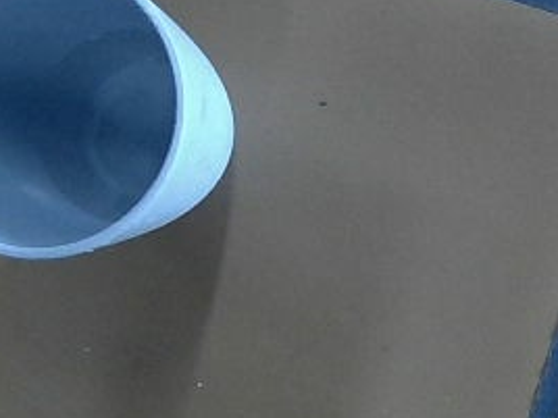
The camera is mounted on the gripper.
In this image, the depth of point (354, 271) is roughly 34.7 cm.
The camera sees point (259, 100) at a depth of 35.3 cm.
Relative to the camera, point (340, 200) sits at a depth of 34.8 cm.
